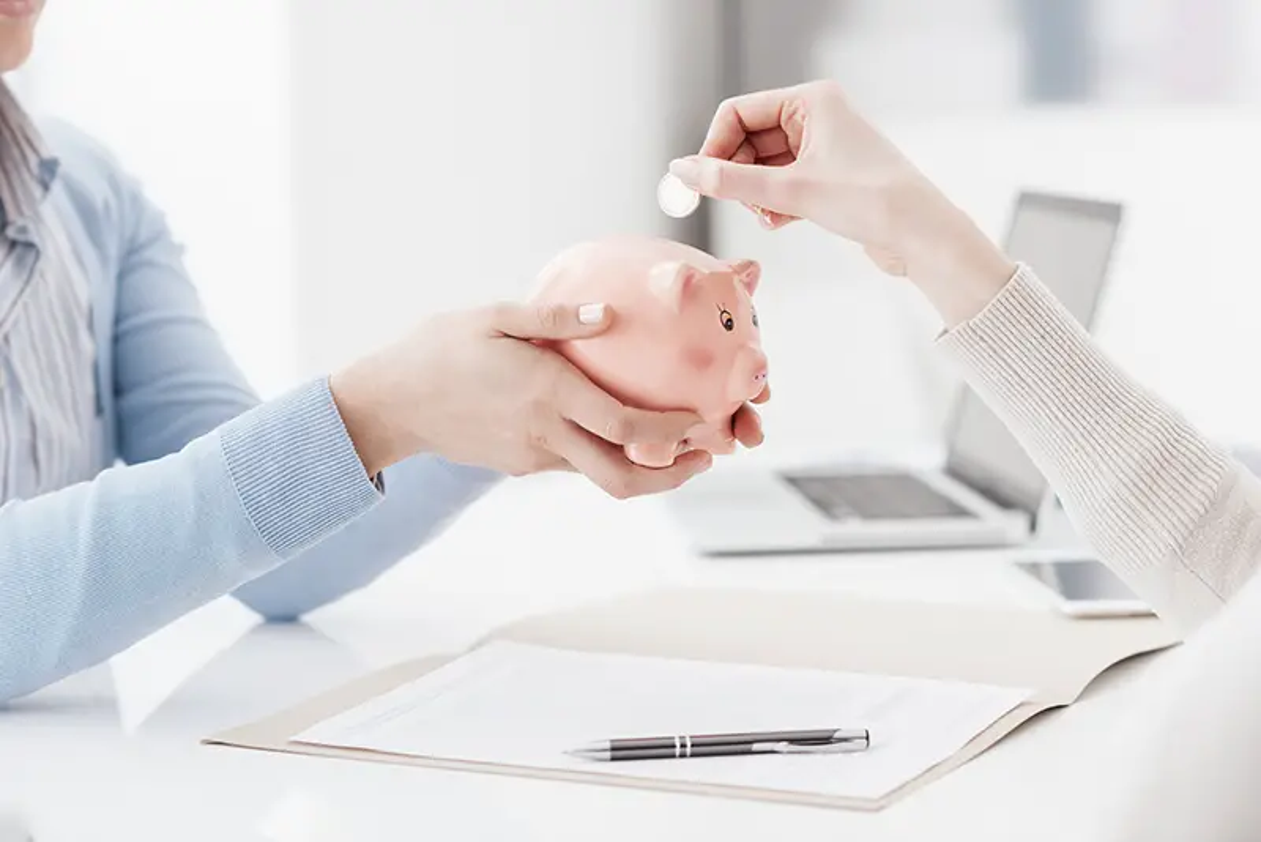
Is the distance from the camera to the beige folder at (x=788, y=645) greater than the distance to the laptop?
no

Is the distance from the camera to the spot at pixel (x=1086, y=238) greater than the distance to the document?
yes

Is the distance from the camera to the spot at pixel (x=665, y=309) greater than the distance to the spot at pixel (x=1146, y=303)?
no

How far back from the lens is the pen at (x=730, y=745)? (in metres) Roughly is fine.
1.2 meters

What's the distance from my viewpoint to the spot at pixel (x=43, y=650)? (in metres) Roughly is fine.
1.3 meters

